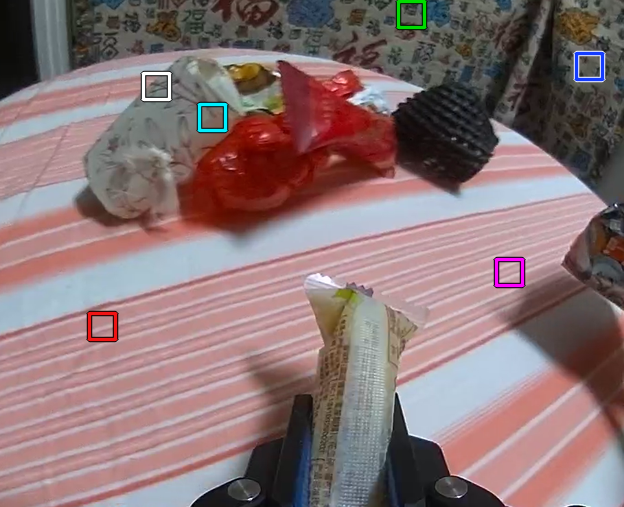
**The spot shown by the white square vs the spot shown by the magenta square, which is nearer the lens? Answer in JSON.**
{"value": "spot shown by the white square"}

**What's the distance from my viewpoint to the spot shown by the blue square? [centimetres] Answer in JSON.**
{"value_cm": 69.2}

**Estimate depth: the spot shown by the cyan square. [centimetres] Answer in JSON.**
{"value_cm": 18.2}

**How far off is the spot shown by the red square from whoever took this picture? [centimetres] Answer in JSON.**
{"value_cm": 16.2}

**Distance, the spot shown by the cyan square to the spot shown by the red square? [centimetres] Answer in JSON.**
{"value_cm": 10.3}

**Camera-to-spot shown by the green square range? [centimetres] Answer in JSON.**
{"value_cm": 73.0}

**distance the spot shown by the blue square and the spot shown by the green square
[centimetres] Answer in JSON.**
{"value_cm": 39.2}

